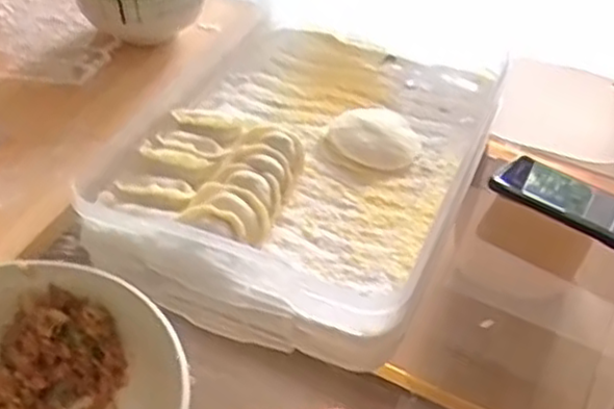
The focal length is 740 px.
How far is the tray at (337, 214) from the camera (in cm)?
53.5
